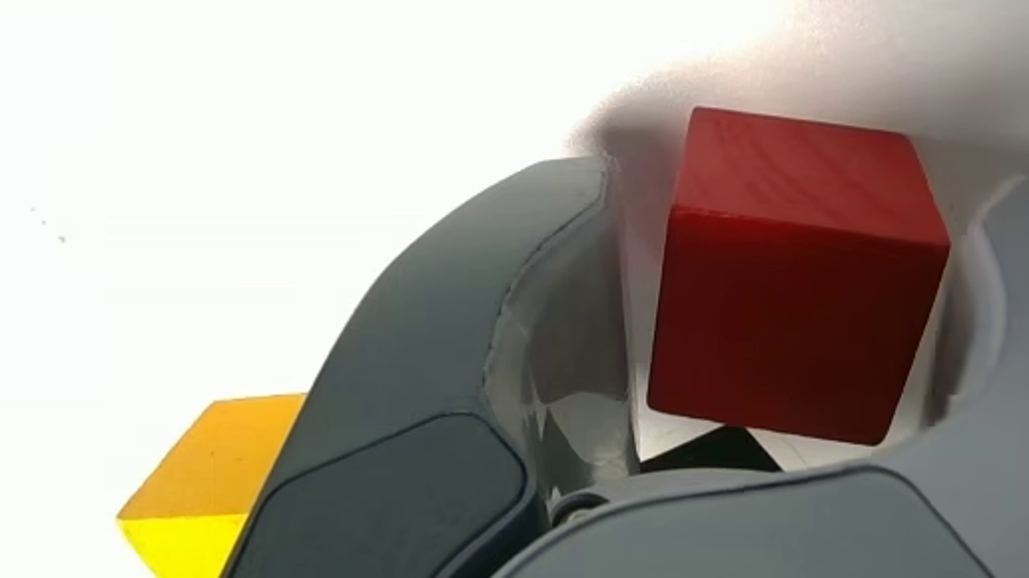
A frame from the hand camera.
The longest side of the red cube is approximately 0.055 m.
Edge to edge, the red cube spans 0.039 m.
